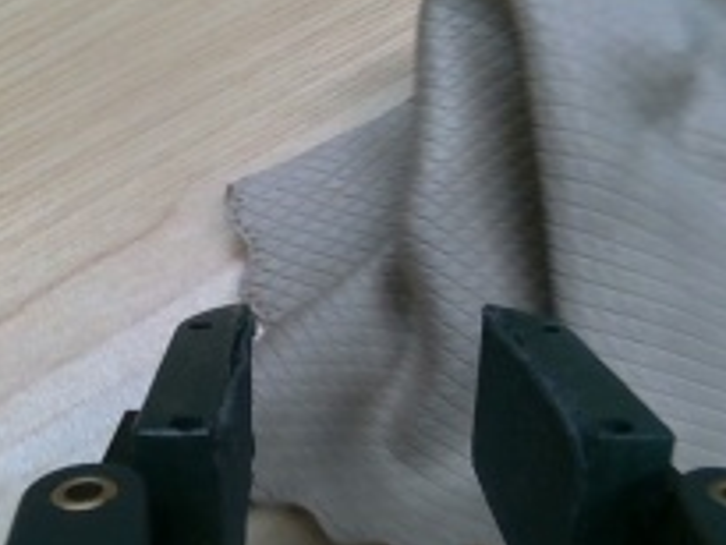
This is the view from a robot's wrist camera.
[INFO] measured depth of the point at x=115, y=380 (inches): 5.1
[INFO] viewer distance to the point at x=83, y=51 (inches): 6.5
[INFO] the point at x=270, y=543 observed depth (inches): 4.7
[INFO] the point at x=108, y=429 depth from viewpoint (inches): 5.0
